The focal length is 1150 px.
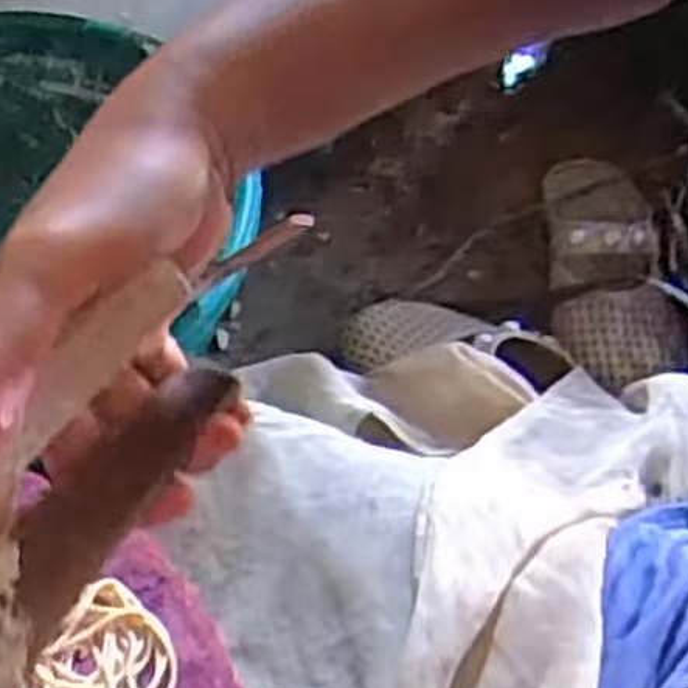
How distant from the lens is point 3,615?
12.55 inches

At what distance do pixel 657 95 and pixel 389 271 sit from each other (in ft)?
0.91

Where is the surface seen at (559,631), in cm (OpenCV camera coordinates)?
(9.3, 12.7, 54.6)

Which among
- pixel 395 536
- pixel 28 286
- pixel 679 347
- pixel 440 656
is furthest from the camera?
pixel 679 347

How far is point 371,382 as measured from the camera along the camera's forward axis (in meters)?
0.85

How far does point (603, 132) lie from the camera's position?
1044 mm

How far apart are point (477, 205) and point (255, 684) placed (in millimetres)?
583

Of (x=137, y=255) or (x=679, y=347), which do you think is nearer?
(x=137, y=255)

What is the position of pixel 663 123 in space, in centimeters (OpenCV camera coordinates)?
(27.5, -19.5, 105.5)

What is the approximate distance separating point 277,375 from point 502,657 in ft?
1.07

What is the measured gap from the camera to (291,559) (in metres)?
0.61

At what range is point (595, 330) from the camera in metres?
0.88

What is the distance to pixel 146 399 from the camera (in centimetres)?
37.2

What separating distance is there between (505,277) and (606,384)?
159 millimetres

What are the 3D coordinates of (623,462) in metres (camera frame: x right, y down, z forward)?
(0.160, 0.068, 0.716)

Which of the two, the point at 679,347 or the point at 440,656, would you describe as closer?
the point at 440,656

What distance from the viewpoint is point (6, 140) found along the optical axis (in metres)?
0.98

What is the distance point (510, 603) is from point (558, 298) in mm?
369

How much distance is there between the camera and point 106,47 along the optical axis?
0.95m

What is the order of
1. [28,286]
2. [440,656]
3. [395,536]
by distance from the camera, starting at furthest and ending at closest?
1. [395,536]
2. [440,656]
3. [28,286]

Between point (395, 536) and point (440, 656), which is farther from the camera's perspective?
point (395, 536)

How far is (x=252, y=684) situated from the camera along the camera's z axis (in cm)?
58.5

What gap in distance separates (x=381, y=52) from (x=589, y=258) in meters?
0.56
